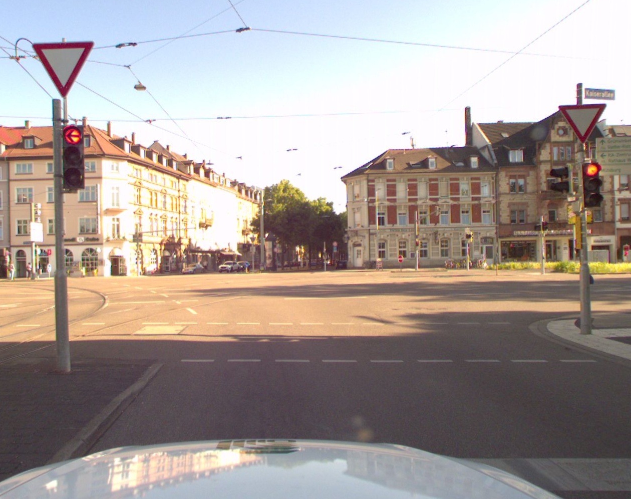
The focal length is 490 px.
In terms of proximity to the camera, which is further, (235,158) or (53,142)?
(235,158)

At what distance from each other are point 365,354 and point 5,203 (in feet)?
197

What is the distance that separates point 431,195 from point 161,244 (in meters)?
35.9

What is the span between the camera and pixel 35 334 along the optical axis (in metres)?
8.84

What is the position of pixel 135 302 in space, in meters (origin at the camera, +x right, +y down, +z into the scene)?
(-6.09, 1.74, 15.62)

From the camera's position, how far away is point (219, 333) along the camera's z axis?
29.8ft

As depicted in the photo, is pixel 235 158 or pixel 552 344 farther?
pixel 235 158

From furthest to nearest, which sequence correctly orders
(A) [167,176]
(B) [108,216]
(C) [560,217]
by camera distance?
(A) [167,176]
(C) [560,217]
(B) [108,216]

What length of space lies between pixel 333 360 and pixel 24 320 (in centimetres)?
840

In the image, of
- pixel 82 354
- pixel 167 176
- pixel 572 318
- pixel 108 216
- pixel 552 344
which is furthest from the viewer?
pixel 167 176

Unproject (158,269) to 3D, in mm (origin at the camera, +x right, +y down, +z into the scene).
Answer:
(-22077, 2683, 64873)

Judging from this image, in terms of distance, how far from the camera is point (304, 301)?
15.8 metres

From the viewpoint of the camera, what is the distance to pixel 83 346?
7.52 m

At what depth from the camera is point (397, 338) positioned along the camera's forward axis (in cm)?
904

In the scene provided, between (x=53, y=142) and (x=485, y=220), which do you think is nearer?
(x=53, y=142)

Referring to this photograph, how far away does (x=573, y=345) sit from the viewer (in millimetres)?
8765

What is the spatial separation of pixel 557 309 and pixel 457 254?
47.4 metres

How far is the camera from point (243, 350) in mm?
7566

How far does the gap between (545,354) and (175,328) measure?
6.56 metres

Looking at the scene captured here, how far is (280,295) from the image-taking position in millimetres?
17800

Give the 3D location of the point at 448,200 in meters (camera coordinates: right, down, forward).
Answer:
(15.15, -5.63, 59.90)

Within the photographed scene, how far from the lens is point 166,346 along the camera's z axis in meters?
7.75

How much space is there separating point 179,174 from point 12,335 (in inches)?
2581
